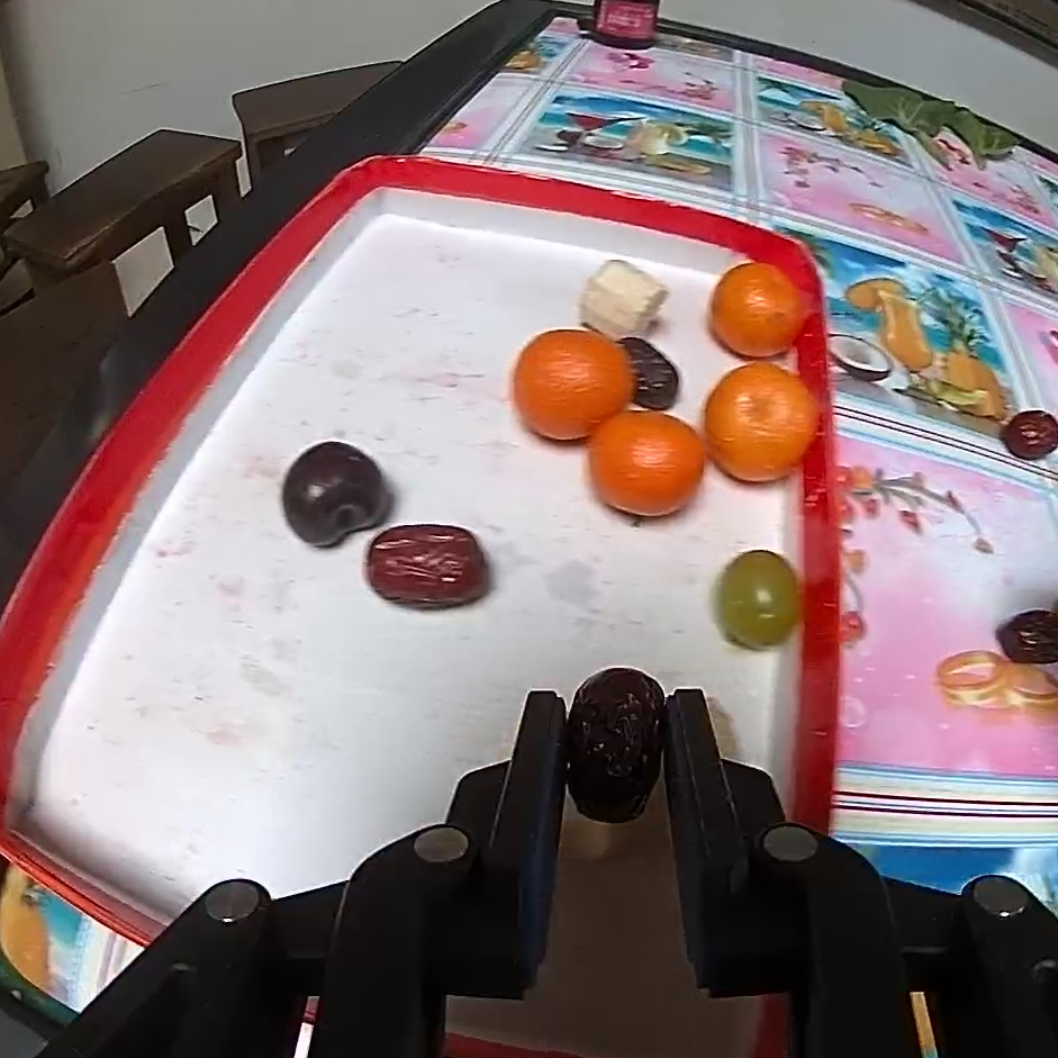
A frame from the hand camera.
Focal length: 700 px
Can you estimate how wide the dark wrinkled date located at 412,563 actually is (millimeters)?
Somewhere near 21 mm.
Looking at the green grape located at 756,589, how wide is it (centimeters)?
Probably around 2.2 cm.
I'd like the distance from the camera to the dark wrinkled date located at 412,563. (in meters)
Roughly 0.166 m.
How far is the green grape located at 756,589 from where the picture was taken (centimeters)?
17.7 cm, roughly.
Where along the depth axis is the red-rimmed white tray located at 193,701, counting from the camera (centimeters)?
15.3 cm or so.
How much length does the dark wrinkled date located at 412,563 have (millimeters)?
Estimated 31 mm.
